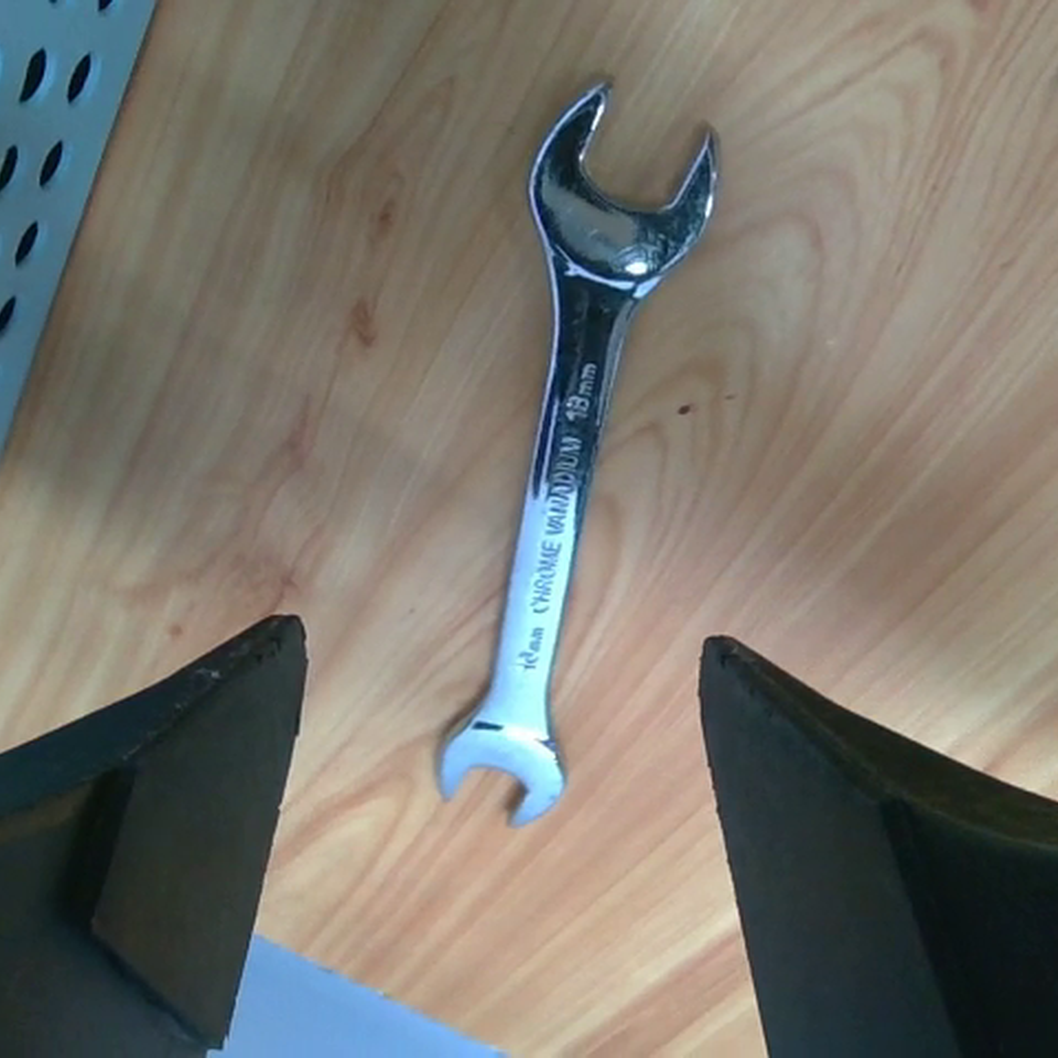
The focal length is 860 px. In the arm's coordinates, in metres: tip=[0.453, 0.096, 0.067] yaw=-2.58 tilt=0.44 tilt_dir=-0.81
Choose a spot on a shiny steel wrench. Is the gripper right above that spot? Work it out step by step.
Shiny steel wrench: pixel (609, 252)
Spot straight below the gripper: (523, 529)
Offset right in the picture ≈ 0.015 m
Offset up in the picture ≈ 0.060 m
Picture right, in the arm's axes = (cos(yaw), sin(yaw)) = (cos(-2.58), sin(-2.58)) = (-0.846, -0.533)
Picture up, in the arm's axes = (-sin(yaw), cos(yaw)) = (0.533, -0.846)
Move = offset right · picture right + offset up · picture up = 0.015 · (-0.846, -0.533) + 0.060 · (0.533, -0.846) = (0.019, -0.059) m
New position = tip + move = (0.453, 0.096) + (0.019, -0.059) = (0.472, 0.037) m
Distance to move = √(0.019² + (-0.059)²) = 0.062 m
Lined up (within 0.02 m)? 0.062 ≥ 0.02, so no
